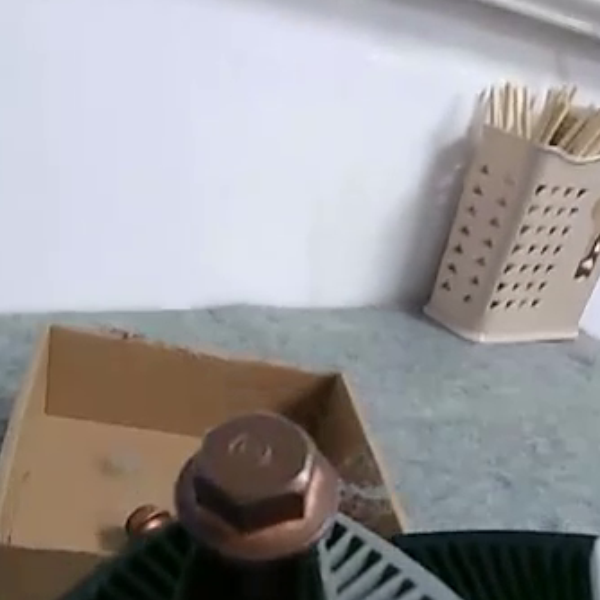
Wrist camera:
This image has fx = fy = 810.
The copper bolt at pixel (259,493) sits four inches from the camera.
The copper bolt at pixel (259,493) and the cardboard box at pixel (115,408) are twelve inches apart.
The estimated depth of the cardboard box at pixel (115,408) from the camera is sixteen inches.
